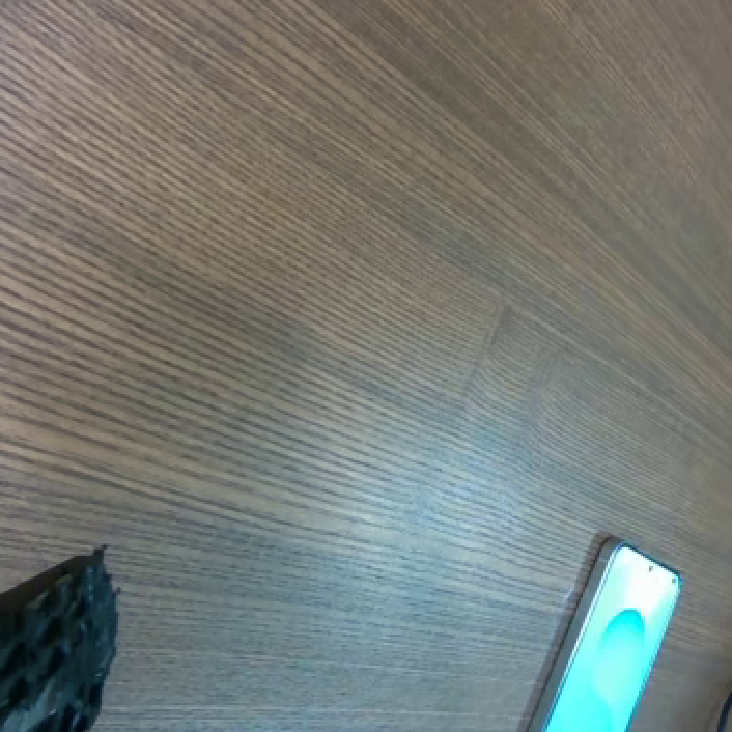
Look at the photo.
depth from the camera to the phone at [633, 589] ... 31.4 centimetres
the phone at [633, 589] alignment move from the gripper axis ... Right by 8.9 centimetres, down by 16.2 centimetres
